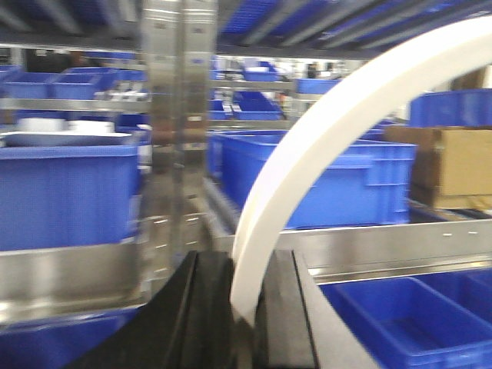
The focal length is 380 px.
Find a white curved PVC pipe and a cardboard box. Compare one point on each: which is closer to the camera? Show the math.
White curved PVC pipe: pixel (455, 49), depth ≈ 7.8 cm
Cardboard box: pixel (451, 173), depth ≈ 86.6 cm
Compare the depths: 7.8 < 86.6
Closer to the camera: white curved PVC pipe
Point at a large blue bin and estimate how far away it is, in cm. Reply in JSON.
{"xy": [361, 190], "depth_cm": 72.8}
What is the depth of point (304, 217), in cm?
71.6
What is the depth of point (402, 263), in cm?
69.0
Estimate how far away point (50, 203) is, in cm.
56.9
